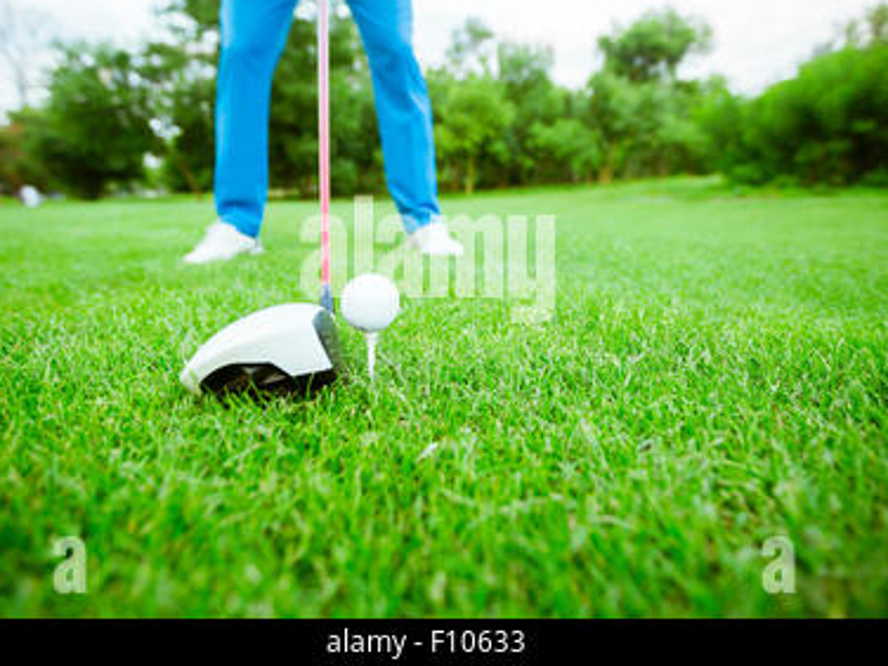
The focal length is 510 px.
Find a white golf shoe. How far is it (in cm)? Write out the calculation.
Pixel: (223, 246)
Edges: (185, 258), (256, 239)
Span in pixels = sqrt((256 - 185)^2 + (258 - 239)^2) = 73 px
Physical span ≈ 21.8 cm
Depth = focal length * physical span / span in pixels = 510 * 21.8 / 73 = 152.3 cm
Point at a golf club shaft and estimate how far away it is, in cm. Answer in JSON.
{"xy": [322, 107], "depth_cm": 100.9}
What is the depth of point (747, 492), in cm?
57.9
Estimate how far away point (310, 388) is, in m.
0.723
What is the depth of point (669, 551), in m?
0.530
